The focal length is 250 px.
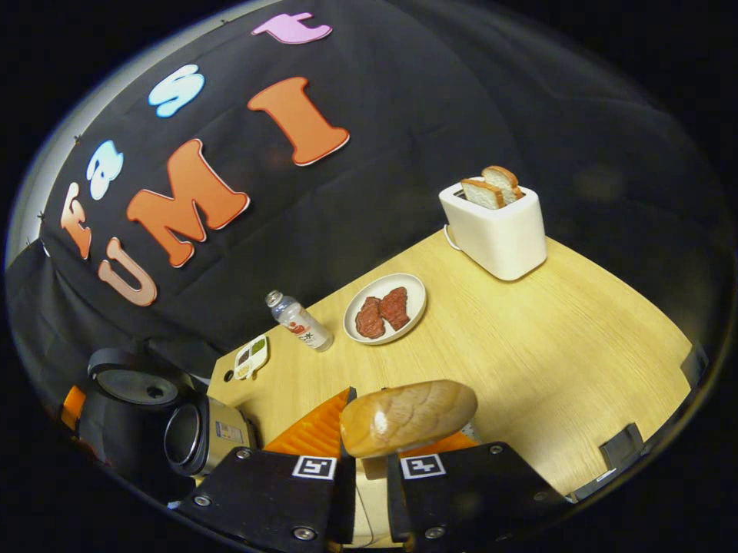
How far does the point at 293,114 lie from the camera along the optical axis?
483 millimetres

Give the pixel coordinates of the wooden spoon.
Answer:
(407,416)

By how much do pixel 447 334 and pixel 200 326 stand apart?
2.809ft

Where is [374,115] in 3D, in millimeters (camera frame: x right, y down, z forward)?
(17, -481, 525)

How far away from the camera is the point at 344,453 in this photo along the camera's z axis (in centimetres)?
7.6

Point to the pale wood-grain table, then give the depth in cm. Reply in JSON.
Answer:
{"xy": [563, 338], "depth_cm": 27.9}

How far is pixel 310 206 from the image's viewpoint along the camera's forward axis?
640 millimetres

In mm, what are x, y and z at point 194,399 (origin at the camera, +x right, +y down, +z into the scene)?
(-377, 300, 371)

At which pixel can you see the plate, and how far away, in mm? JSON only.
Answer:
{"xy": [413, 288], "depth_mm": 553}

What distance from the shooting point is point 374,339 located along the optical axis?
0.499 m

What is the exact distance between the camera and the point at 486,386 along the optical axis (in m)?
0.300

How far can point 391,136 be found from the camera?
0.565m

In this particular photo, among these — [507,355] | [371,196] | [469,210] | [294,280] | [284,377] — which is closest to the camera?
[507,355]

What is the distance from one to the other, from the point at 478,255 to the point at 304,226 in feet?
1.512

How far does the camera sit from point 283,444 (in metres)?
0.077

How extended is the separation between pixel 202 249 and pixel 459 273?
712mm

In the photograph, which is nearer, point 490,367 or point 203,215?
point 490,367

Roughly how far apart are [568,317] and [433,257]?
0.384 metres

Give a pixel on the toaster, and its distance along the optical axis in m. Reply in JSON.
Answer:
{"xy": [498, 226], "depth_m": 0.351}

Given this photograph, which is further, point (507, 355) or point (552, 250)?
point (552, 250)

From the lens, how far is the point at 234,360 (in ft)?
2.463
